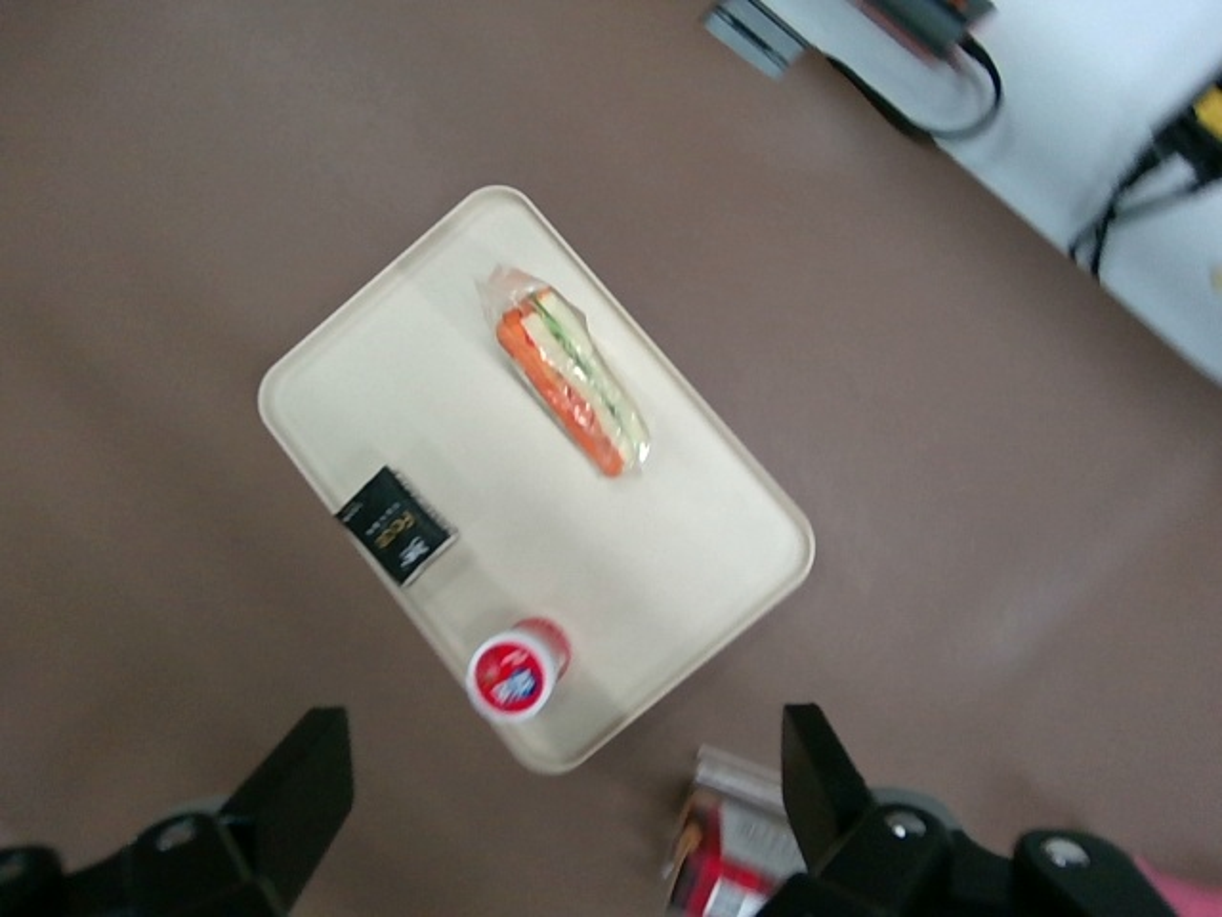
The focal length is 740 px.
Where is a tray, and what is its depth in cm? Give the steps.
Pixel: (659, 562)
Opposite edges: (367, 285), (690, 673)
Size in the image = sqrt((690 - 367)^2 + (673 - 285)^2) = 505 px
Physical size: about 38.5 cm
Distance = focal length * physical size / size in the image = 740 * 38.5 / 505 = 56.4 cm
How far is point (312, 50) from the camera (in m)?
0.60
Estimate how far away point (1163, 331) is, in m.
0.52
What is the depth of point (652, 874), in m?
0.52
